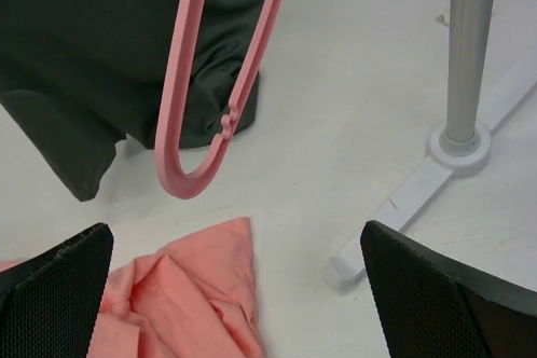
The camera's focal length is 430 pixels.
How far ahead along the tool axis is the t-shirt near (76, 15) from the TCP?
33.1 cm or so.
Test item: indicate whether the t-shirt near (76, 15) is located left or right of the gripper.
left
